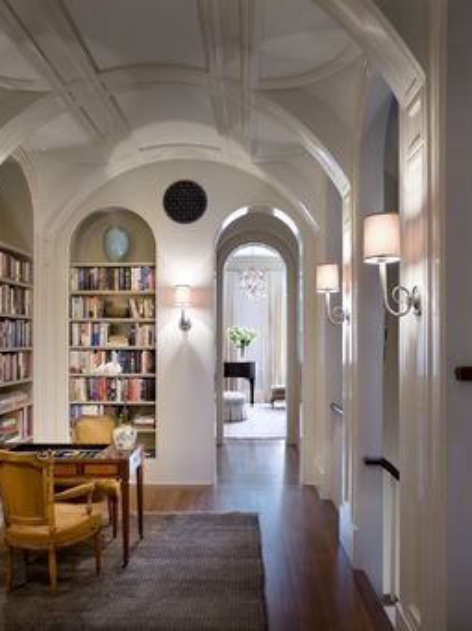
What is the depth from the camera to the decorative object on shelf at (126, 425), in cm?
453.9
